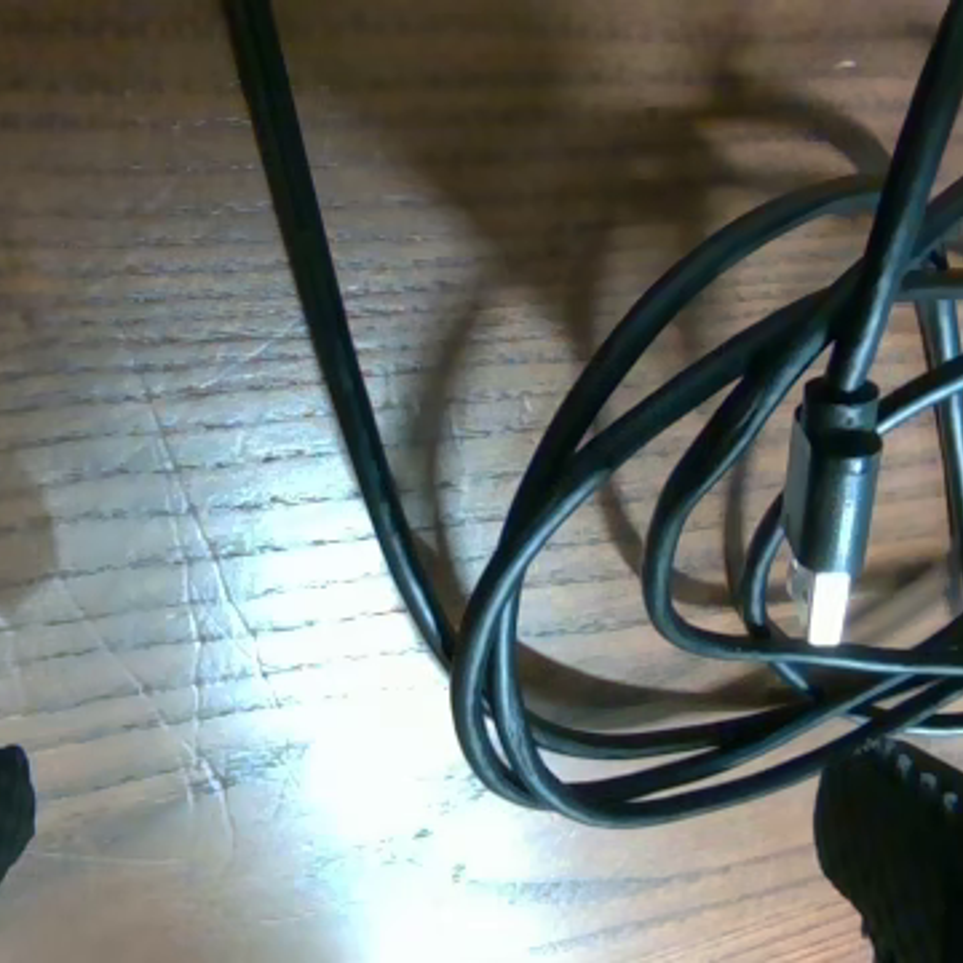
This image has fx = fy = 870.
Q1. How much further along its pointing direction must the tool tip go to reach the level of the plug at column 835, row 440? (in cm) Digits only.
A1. 1.9

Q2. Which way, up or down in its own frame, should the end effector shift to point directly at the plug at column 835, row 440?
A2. up

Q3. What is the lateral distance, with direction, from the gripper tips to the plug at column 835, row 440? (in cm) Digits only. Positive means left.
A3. -4.7

